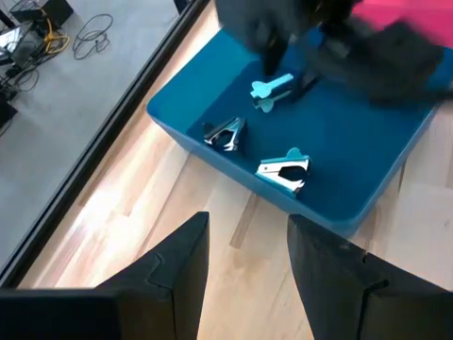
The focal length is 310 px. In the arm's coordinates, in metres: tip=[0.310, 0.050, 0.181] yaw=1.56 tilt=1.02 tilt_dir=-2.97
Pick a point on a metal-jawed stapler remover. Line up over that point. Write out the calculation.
Metal-jawed stapler remover: pixel (294, 163)
Where the gripper would land: (295, 326)
Error right in the image ≈ 0.022 m
Error up in the image ≈ 0.138 m
Image right, in the arm's axes = (cos(yaw), sin(yaw)) = (cos(1.56), sin(1.56)) = (0.011, 1.000)
Image up, in the arm's axes = (-sin(yaw), cos(yaw)) = (-1.000, 0.011)
Move = error right × image right + error up × image up = 0.022 × (0.011, 1.000) + 0.138 × (-1.000, 0.011) = (-0.138, 0.024) m
Goal = tip + move = (0.310, 0.050) + (-0.138, 0.024) = (0.172, 0.074) m
Distance to move = √((-0.138)² + 0.024²) = 0.140 m
Lined up already (within 0.02 m)? 0.140 ≥ 0.02, so no
